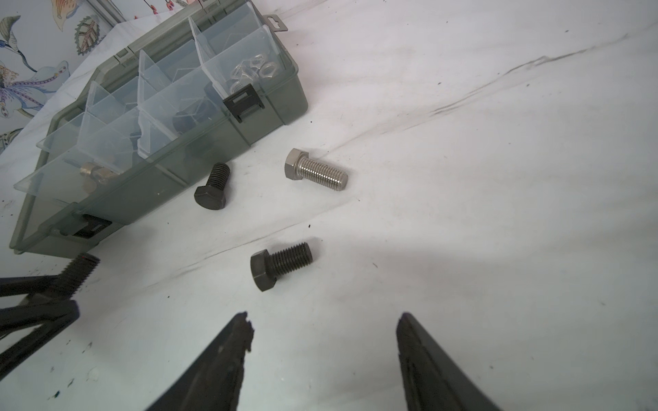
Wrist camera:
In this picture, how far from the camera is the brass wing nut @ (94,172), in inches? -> 9.8 in
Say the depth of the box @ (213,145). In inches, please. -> 8.3 in
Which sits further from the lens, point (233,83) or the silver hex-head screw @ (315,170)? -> point (233,83)
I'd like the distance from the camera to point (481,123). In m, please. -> 0.174 m
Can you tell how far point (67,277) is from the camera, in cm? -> 16.2 cm
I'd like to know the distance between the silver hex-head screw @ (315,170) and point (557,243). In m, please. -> 0.154 m
